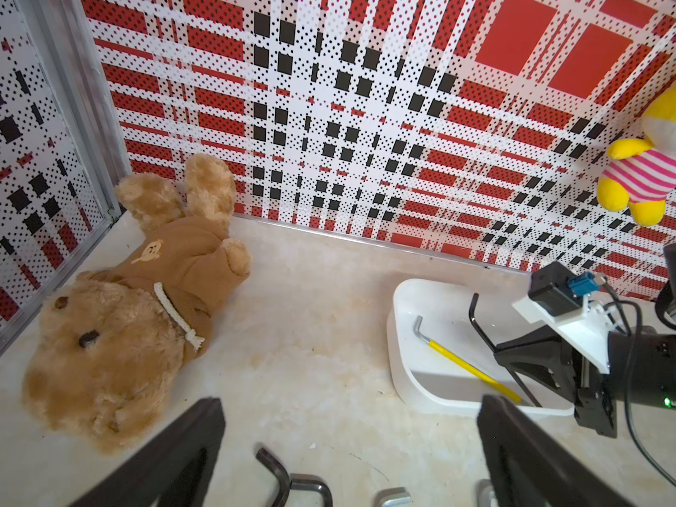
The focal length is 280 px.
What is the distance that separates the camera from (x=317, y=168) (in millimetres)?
495

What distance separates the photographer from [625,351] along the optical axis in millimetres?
240

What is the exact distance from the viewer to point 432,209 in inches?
21.79

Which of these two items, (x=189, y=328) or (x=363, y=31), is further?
(x=363, y=31)

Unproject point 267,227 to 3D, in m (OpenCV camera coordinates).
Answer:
(-0.125, -0.045, 0.516)

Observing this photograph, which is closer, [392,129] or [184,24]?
[184,24]

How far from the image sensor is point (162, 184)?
1.300 feet

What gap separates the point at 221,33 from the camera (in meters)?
0.36

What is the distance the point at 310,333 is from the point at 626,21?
21.35 inches

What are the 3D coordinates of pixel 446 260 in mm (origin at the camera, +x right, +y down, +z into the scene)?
(226, 12, 579)

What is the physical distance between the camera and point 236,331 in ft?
1.23

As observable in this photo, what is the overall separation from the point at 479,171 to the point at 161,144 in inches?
21.08

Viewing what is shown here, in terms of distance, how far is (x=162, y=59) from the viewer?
38.3 cm

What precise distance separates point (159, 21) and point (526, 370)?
1.914ft

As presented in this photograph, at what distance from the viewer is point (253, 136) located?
457 millimetres

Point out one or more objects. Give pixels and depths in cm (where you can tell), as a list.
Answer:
- black hex key (478, 324)
- yellow hex key (466, 366): 40.8 cm
- brown teddy bear (128, 316): 25.9 cm

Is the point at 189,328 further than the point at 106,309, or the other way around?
the point at 189,328

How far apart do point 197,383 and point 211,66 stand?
1.239ft
